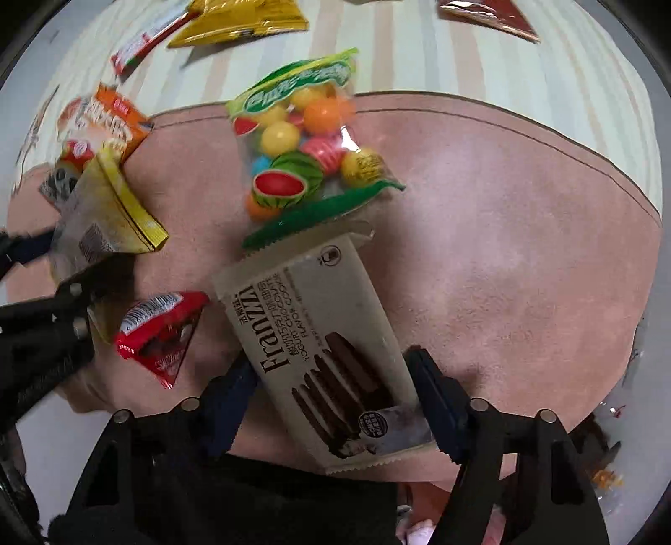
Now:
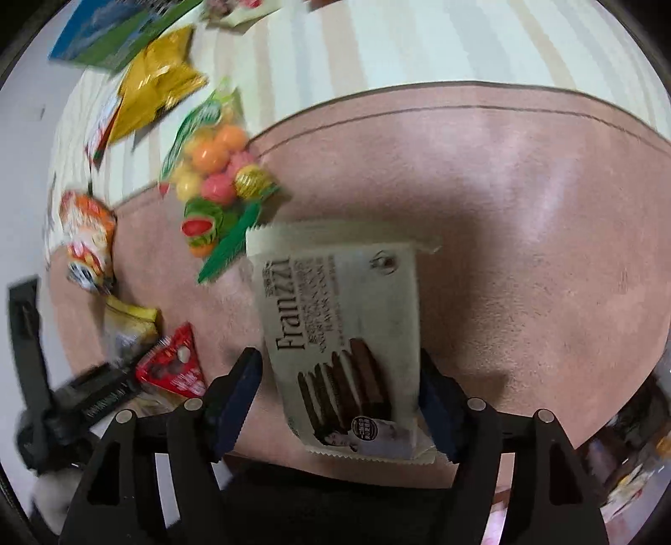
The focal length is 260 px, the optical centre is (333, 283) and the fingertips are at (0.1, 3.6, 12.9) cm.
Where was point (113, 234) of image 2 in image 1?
[137, 145]
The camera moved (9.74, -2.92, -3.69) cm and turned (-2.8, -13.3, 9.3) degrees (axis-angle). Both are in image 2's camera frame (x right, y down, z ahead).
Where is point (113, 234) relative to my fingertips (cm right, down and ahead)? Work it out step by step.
In image 1: (137, 145)
Lens distortion: too large to triangulate
Depth by eye: about 18.0 cm
Right of the camera: about -21.3 cm
Down from the camera: about -4.7 cm
From the fingertips = (right, down, depth) - fingertips = (-21.3, -4.7, 18.0) - (0.1, 3.6, 12.9) = (-21.4, -8.3, 5.1) cm
Would closing now pinch that exact spot? no
